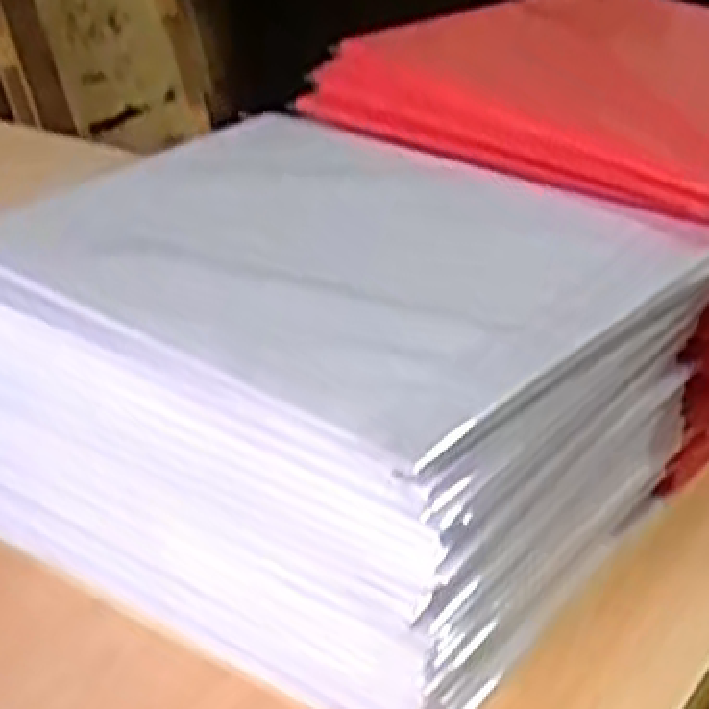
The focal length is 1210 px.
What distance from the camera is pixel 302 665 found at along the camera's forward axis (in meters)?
0.49

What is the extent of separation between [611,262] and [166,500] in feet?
0.69

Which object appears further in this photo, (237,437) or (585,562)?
(585,562)

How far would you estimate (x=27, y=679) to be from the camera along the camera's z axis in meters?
0.54

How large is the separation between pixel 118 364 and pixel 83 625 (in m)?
0.14

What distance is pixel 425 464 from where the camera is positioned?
404 millimetres

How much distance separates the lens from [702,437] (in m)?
0.60

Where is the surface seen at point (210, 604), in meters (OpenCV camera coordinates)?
(-0.061, 0.107, 0.519)

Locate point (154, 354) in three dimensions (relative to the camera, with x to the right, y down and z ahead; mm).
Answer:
(-78, 0, 481)

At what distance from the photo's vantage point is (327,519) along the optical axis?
1.466ft

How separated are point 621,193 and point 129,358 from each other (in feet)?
0.77

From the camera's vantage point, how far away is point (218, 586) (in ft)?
1.67

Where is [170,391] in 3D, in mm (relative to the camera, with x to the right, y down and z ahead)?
(-72, 14, 479)

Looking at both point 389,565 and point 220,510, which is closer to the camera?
point 389,565

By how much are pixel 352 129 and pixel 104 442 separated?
0.26m

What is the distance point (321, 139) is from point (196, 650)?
295mm

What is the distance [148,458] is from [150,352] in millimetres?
49

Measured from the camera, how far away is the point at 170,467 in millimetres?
497

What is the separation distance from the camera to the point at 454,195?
571 mm

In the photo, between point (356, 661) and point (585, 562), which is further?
point (585, 562)

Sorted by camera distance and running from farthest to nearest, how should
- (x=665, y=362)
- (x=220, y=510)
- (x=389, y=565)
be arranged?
1. (x=665, y=362)
2. (x=220, y=510)
3. (x=389, y=565)

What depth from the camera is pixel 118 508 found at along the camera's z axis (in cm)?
52.8

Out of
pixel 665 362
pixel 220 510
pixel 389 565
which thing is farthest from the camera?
pixel 665 362
